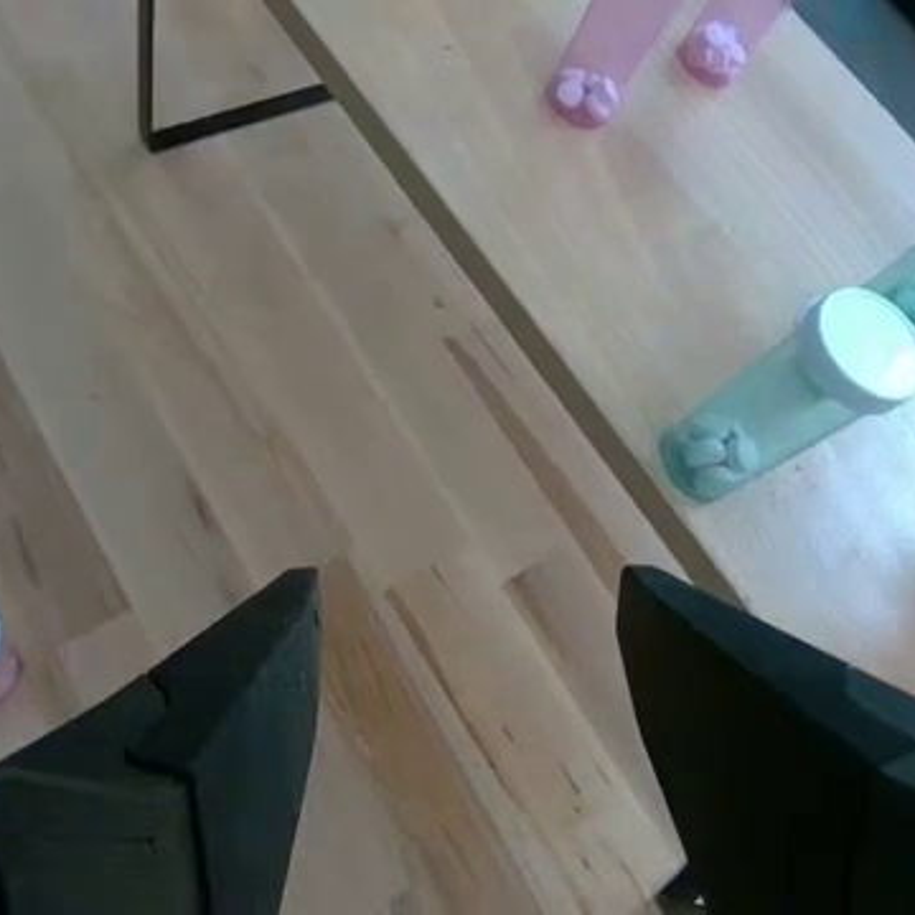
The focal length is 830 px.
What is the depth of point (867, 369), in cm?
16.0
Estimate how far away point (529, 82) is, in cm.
25.9
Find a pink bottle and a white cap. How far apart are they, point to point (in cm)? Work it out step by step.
Pink bottle: pixel (596, 97), depth ≈ 26.2 cm
White cap: pixel (860, 339), depth ≈ 16.2 cm
Difference in the image plane ≈ 9.6 cm
Depth difference = 26.2 - 16.2 = 10.0 cm
Distance = sqrt(difference in the image plane^2 + depth difference^2) = sqrt(9.6^2 + 10.0^2) = 13.9 cm
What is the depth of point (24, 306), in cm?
34.0
